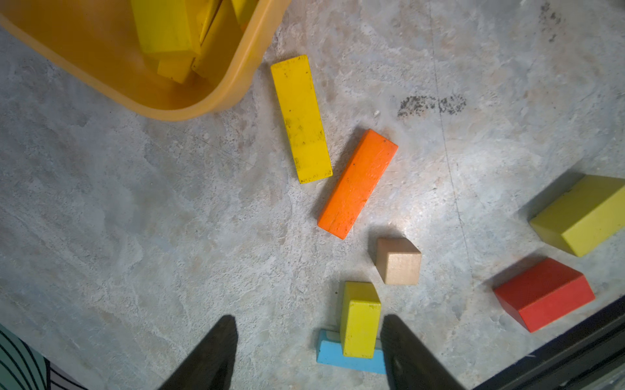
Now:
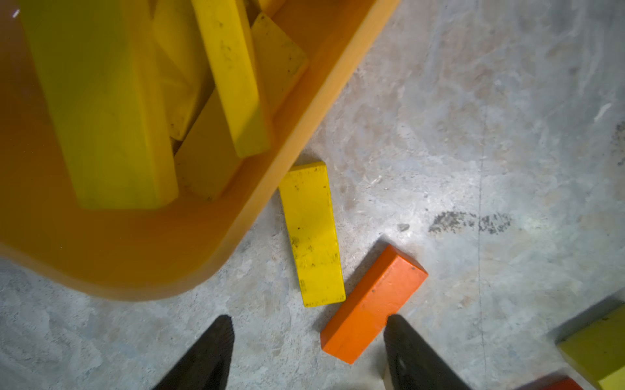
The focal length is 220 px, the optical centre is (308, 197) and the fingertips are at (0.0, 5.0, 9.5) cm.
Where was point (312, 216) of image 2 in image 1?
[299, 99]
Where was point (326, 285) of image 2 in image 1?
[315, 161]
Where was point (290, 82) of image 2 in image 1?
out of view
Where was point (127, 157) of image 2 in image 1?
[171, 11]
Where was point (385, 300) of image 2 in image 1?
[365, 173]
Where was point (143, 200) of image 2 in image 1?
[180, 42]
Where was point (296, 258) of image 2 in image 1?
[290, 139]
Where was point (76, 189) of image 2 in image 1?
[139, 37]
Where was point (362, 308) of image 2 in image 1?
[346, 181]
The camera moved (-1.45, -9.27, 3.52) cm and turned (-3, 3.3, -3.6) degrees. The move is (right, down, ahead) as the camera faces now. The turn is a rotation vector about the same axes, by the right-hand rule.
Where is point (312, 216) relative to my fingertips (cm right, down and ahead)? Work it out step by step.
In image 1: (299, 99)
Lens distortion: small
Corrected for the turn = (299, 99) rotated by (3, -3.3, 3.6) degrees = (293, 84)
Shift in y = 84 - 216 = -132 px
Pixels from centre = 84 - 197 = -113 px
Depth = (focal length · move down - pixels from centre · move ahead) / shift = (220 · (-9.27) - (-113) · 3.52) / (-132) = (-2039.4 - (-397.76)) / (-132) = -1641.64 / (-132) = 12.4 cm
Right of the camera = (x - centre x) · depth / focal length = (312 - 308) · 12.4 / 220 = 0.2 cm
Down from the camera = (y - centre y) · depth / focal length = (216 - 197) · 12.4 / 220 = 1.1 cm
Offset = (right, down, depth) - fingertips = (0.2, 1.1, 12.4) - (0.0, 5.0, 9.5) = (0.2, -3.9, 2.9) cm
Between the fingers? no
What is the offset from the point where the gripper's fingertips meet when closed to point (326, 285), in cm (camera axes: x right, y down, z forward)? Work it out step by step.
In image 1: (315, 161)
Lens distortion: small
Corrected for the turn = (315, 161) rotated by (3, -3.3, 3.6) degrees = (305, 149)
Shift in y = 149 - 285 = -136 px
Pixels from centre = 149 - 197 = -48 px
Depth = (focal length · move down - pixels from centre · move ahead) / shift = (220 · (-9.27) - (-48) · 3.52) / (-136) = (-2039.4 - (-168.96)) / (-136) = -1870.44 / (-136) = 13.8 cm
Right of the camera ≈ 1.1 cm
Down from the camera ≈ 5.2 cm
Offset = (right, down, depth) - fingertips = (1.1, 5.2, 13.8) - (0.0, 5.0, 9.5) = (1.1, 0.2, 4.3) cm
Between the fingers? no
